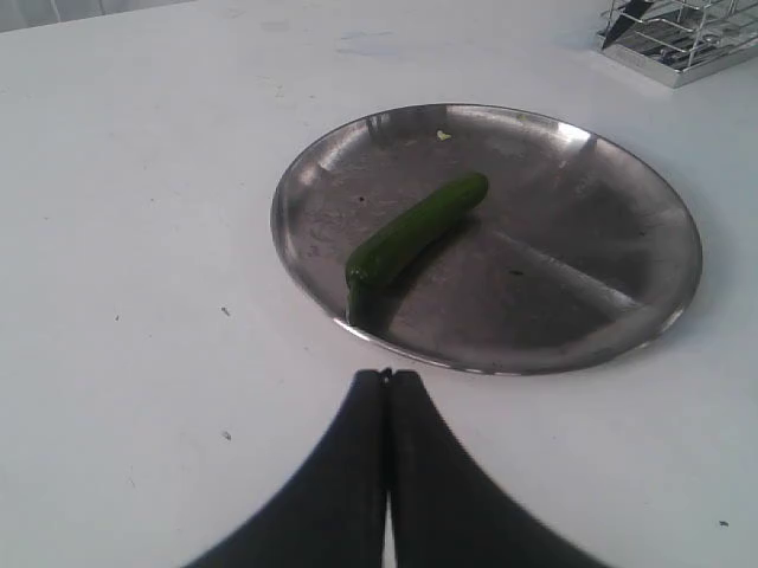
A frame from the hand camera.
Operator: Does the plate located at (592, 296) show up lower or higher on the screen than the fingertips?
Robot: higher
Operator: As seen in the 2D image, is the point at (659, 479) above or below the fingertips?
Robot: below
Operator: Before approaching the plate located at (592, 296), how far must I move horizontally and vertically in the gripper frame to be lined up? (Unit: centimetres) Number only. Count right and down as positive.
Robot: (11.1, 5.5)
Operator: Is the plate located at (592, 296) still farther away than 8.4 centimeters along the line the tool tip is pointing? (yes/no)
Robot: yes
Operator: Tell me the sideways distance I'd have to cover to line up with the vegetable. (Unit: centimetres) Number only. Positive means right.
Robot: 1.9
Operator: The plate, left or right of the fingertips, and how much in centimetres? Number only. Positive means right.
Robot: 11.1
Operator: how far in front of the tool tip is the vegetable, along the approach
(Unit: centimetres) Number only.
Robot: 19.9
